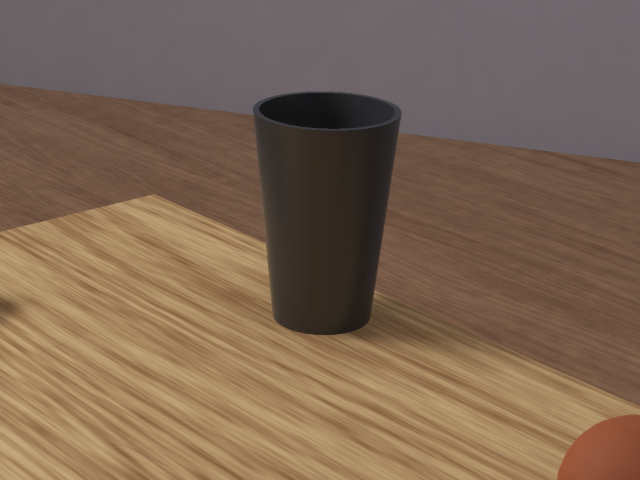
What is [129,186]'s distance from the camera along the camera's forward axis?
365.6 cm

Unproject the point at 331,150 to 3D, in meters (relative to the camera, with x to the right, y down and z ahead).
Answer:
(0.005, -0.042, 0.604)

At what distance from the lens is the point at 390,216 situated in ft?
11.405

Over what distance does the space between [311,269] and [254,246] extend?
0.134 m

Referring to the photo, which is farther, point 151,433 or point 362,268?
point 362,268

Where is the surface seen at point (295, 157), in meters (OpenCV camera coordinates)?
(-0.012, -0.039, 0.609)

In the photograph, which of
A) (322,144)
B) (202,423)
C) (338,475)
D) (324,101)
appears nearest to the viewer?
(338,475)

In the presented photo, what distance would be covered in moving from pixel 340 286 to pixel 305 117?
3.65 inches

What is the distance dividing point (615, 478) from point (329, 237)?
22.4cm

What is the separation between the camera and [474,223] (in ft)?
11.291

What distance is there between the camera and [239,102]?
4403mm

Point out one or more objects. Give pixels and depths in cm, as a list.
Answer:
- cup (324, 204): 61.7 cm

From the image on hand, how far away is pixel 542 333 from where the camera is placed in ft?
9.182

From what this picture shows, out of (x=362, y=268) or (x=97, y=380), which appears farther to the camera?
(x=362, y=268)

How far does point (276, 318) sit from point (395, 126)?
119 millimetres

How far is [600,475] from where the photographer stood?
1.454 feet

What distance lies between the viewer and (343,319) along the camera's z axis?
648 millimetres

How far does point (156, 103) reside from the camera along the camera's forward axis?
4.507 metres
